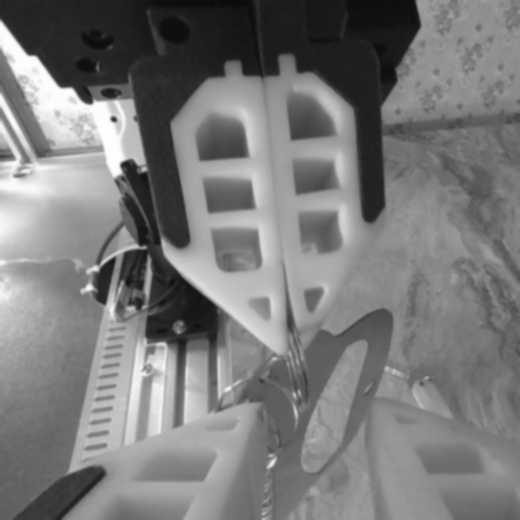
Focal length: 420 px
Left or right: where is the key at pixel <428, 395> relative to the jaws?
right

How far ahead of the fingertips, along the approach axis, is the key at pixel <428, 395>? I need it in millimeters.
214

